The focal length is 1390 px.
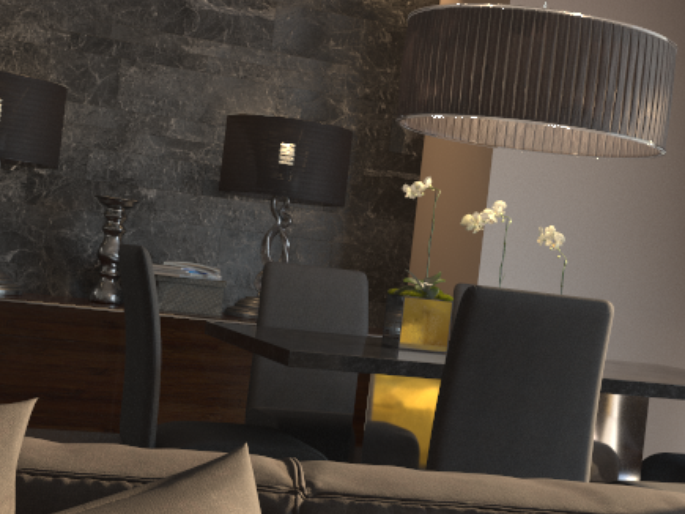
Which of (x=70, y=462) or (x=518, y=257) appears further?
(x=518, y=257)

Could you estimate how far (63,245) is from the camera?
22.2ft

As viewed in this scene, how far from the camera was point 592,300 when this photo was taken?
308 centimetres

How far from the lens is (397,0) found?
23.5 ft

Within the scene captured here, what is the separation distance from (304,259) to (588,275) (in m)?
1.46

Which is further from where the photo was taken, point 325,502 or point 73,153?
point 73,153

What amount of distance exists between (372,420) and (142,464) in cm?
196

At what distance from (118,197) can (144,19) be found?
2.81 feet

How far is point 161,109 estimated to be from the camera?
22.5 ft

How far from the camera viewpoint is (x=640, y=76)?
12.3ft

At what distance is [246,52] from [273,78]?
0.18 metres

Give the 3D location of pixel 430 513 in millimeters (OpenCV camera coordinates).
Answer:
(124, 360, 1942)

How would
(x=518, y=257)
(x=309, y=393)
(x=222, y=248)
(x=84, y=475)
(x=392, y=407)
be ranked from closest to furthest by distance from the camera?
(x=84, y=475) < (x=392, y=407) < (x=309, y=393) < (x=518, y=257) < (x=222, y=248)

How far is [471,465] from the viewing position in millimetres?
3057

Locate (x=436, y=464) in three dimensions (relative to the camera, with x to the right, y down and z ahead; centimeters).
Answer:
(21, 46, 304)

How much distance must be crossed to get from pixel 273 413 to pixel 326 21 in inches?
124

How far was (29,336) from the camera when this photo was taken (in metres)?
6.03

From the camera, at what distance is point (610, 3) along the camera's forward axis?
21.3ft

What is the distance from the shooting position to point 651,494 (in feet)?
6.87

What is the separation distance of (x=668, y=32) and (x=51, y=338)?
3191mm

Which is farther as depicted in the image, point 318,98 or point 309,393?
point 318,98

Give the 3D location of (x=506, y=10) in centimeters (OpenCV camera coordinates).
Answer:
(44, -66, 371)

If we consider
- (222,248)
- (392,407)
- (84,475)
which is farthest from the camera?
(222,248)
